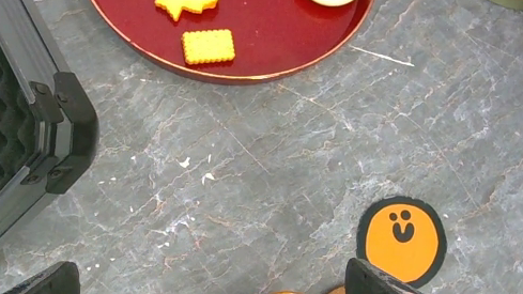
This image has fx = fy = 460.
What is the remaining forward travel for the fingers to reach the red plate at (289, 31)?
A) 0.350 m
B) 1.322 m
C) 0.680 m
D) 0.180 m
A) 0.350 m
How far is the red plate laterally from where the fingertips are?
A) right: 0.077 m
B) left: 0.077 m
A) right: 0.077 m
